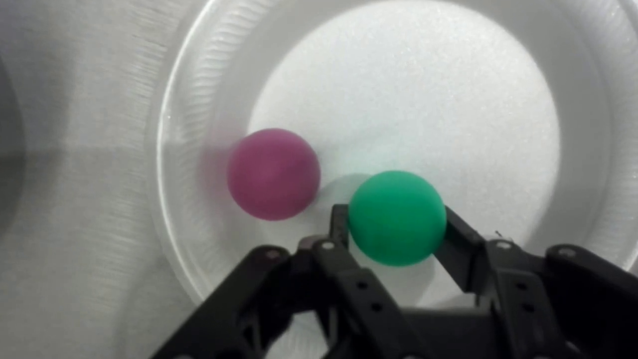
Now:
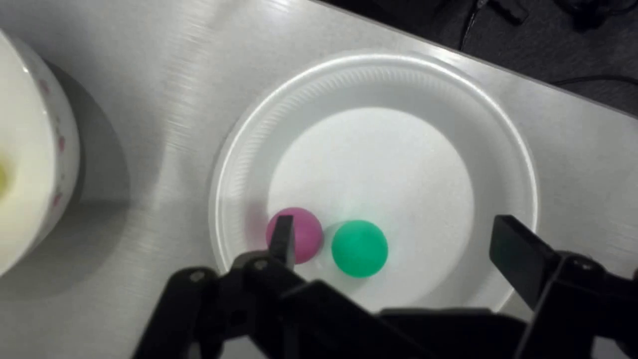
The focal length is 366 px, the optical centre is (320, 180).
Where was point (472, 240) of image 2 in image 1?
[552, 205]
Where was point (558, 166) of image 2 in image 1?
out of view
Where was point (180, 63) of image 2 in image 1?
out of view
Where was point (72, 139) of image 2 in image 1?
out of view
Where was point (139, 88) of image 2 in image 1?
out of view
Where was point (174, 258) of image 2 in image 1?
[107, 241]
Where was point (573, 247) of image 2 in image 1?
out of view
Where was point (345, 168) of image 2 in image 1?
[365, 97]
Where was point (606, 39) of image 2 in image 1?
out of view
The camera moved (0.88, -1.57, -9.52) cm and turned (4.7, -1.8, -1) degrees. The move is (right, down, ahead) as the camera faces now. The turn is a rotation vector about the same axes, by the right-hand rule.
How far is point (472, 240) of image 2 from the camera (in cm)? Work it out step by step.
Match in image 1: (552, 205)
Lens distortion: small
With the camera's turn undone = (552, 205) rotated by (-4.7, 1.8, 1) degrees = (570, 241)
Disparity in x = 570 - 472 = 98 px
Pixels from centre = 570 - 320 = 250 px
Depth = (focal length × move right - pixels from centre × move ahead) / disparity = (366 × 0.88 - 250 × (-9.52)) / 98 = (322.08 - (-2380)) / 98 = 2702.08 / 98 = 27.6 cm
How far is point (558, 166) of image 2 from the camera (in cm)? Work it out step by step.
Match in image 1: out of view, so can't triangulate
Depth by eye ≈ 27.5 cm
